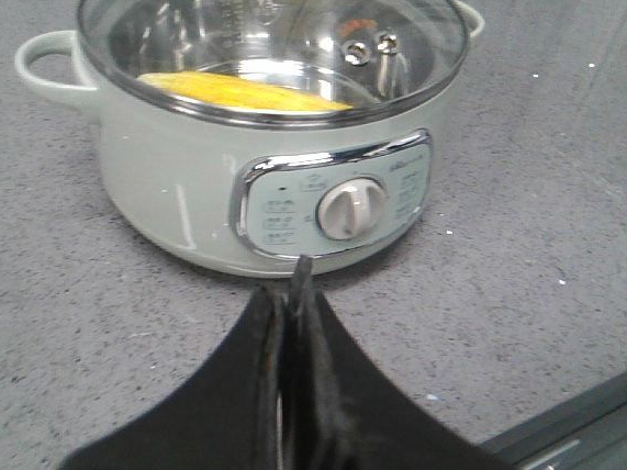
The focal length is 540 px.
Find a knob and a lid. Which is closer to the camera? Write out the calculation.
Knob: pixel (349, 212), depth ≈ 28.1 cm
Lid: pixel (327, 45), depth ≈ 43.3 cm
Comparison: 28.1 < 43.3
Answer: knob
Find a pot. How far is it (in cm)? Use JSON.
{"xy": [239, 190], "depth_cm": 27.5}
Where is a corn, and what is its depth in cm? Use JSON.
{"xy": [220, 89], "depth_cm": 35.1}
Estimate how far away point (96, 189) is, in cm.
41.1
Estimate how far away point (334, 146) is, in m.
0.266
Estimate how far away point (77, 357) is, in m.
0.309
